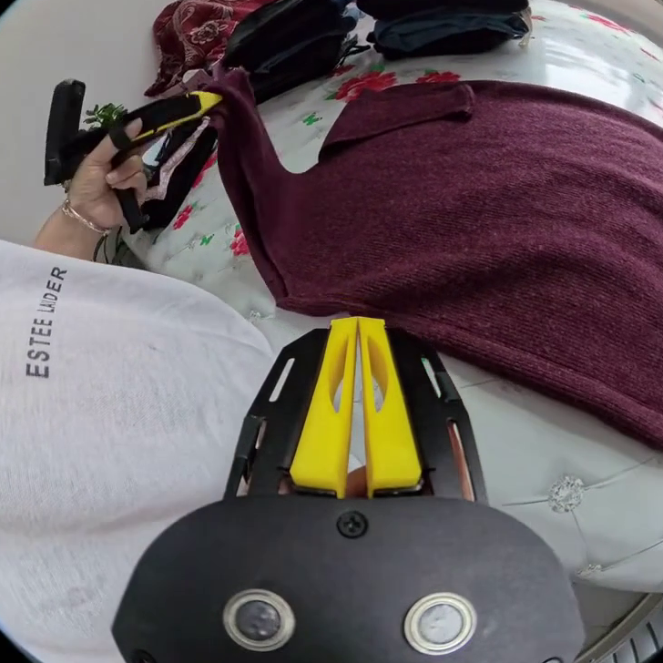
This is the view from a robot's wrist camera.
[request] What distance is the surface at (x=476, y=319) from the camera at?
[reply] ~20.1 centimetres
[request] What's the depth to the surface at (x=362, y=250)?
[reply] ~26.6 centimetres
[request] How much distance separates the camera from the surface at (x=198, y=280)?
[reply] ~43.6 centimetres
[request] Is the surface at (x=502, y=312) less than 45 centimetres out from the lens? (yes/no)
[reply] yes
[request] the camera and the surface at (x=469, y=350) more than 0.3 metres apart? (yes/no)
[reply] no
